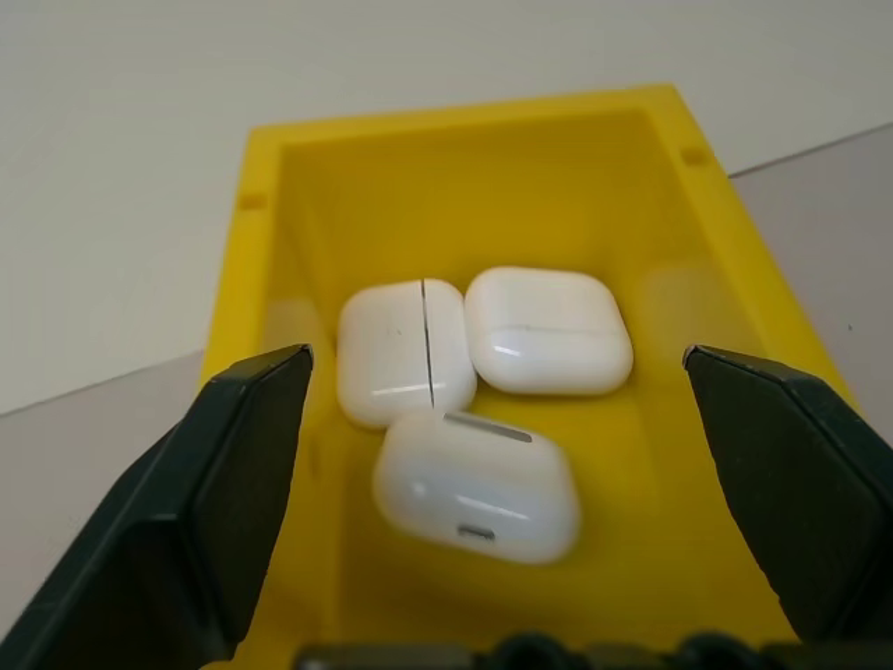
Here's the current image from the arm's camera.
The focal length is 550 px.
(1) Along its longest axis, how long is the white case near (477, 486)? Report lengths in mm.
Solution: 53 millimeters
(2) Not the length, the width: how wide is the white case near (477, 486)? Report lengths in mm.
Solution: 34 millimeters
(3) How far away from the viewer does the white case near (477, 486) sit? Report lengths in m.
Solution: 0.135 meters
